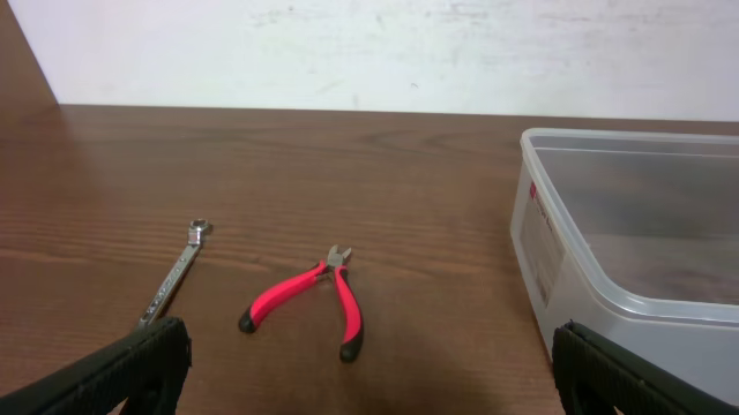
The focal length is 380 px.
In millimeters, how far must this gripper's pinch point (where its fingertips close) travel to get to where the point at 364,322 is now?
184

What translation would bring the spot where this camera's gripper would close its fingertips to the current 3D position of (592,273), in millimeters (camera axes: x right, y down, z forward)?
(108, -2, 85)

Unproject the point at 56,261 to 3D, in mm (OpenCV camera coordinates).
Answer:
(-272, 46, 318)

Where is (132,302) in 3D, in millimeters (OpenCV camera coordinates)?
(-184, 72, 284)

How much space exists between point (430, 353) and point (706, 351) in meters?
0.14

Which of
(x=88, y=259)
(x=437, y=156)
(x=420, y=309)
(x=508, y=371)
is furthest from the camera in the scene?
(x=437, y=156)

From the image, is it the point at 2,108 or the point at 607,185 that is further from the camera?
the point at 2,108

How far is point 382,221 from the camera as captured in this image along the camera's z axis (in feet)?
1.21

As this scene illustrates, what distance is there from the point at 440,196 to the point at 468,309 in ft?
0.49

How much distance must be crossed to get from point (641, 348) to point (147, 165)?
501mm

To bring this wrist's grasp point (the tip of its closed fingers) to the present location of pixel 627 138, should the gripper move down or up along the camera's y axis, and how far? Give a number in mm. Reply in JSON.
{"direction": "up", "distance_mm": 89}

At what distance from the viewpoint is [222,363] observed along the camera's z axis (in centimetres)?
24.5

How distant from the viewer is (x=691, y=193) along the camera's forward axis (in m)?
0.33

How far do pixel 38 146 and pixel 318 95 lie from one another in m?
0.38

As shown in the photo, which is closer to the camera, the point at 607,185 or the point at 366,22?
the point at 607,185

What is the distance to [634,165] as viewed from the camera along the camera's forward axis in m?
0.31

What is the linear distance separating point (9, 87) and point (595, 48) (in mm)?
824

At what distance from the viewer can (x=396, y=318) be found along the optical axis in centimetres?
27.6

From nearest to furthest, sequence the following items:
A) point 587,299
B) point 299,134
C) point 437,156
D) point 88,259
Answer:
point 587,299, point 88,259, point 437,156, point 299,134

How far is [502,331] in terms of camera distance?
0.27 metres

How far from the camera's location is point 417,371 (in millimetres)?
242

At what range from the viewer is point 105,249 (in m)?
0.33

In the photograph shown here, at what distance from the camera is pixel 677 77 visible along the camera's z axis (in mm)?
512

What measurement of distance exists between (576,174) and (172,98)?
57.8 centimetres

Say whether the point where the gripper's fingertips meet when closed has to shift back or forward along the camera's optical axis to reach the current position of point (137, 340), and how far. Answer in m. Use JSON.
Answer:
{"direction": "back", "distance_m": 0.018}

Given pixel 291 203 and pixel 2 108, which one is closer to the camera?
pixel 291 203

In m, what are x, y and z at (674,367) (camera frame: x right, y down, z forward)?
(0.153, 0.081, 0.188)
